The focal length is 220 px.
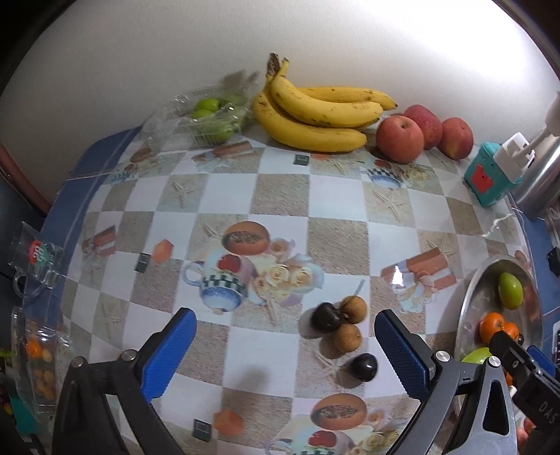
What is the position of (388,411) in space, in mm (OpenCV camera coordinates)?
(102, 160, 144)

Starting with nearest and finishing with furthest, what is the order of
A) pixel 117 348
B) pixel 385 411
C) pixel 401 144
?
pixel 385 411, pixel 117 348, pixel 401 144

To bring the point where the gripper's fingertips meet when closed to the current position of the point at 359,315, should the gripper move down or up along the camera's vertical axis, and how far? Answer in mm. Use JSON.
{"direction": "down", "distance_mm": 24}

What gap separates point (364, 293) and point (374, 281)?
0.017 metres

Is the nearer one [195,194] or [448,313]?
[448,313]

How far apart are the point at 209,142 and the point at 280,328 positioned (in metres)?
0.283

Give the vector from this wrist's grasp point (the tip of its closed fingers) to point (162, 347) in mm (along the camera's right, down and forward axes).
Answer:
(-49, 6, -60)

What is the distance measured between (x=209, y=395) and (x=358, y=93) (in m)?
0.421

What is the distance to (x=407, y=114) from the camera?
0.266 metres

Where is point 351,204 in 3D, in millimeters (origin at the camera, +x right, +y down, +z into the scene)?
(78, -48, 237)

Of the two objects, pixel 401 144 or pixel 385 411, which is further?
pixel 401 144

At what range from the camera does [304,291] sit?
0.203 meters

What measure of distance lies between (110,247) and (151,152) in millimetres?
194

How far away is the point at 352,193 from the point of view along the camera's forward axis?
0.798ft

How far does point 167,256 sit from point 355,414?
0.261 m

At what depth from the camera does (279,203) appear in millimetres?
243

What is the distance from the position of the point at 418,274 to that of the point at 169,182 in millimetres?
340

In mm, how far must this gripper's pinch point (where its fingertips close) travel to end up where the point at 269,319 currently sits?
72

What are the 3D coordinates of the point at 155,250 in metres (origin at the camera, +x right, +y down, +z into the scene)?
(-0.156, 0.005, 0.228)

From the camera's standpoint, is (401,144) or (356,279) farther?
(401,144)

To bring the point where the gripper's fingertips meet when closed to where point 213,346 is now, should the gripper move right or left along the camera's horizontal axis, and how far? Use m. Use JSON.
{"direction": "left", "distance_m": 0.067}

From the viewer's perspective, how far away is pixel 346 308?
0.566 feet

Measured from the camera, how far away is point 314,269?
0.211 metres

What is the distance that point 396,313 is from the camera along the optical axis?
18.7cm

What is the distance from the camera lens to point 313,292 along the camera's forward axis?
0.661 ft

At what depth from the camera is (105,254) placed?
23.0 cm

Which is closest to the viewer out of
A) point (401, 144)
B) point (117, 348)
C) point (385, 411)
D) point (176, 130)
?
point (385, 411)
